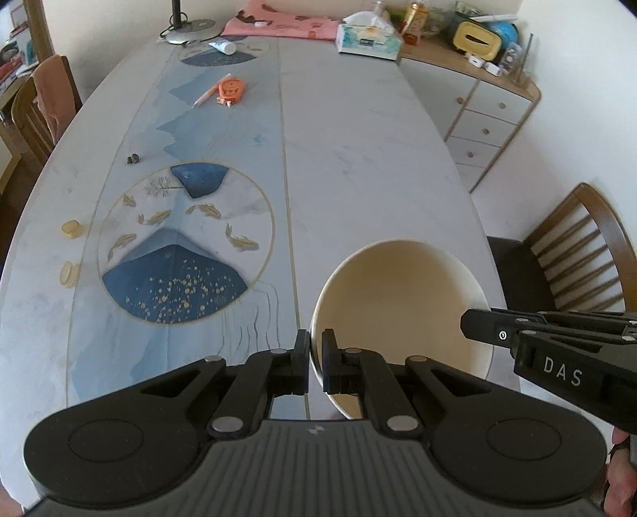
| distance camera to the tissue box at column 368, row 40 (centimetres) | 62.1 |
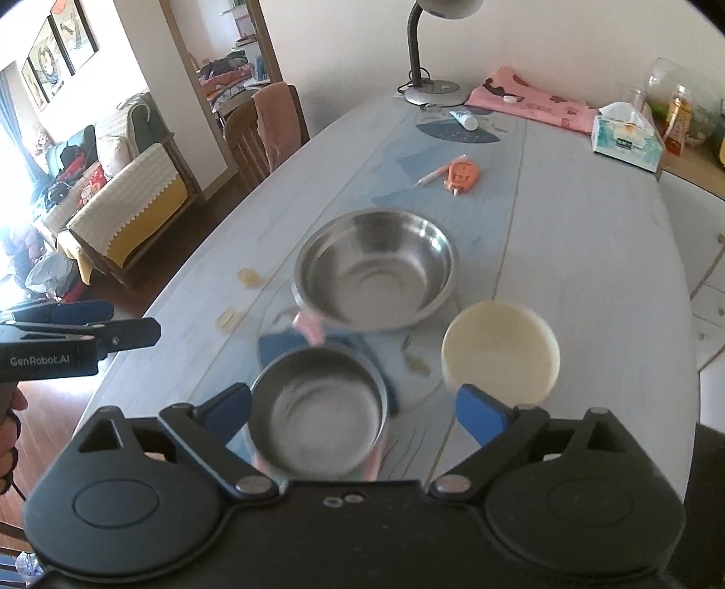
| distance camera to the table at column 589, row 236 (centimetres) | 41.3 |
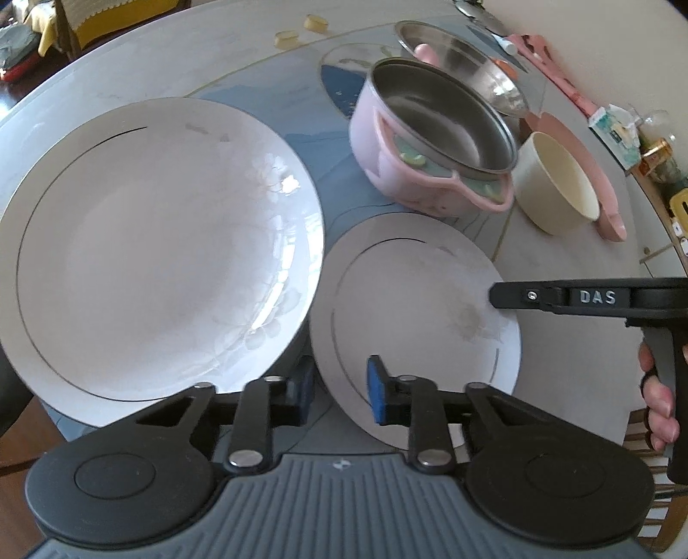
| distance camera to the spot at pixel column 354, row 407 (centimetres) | 17.0 |
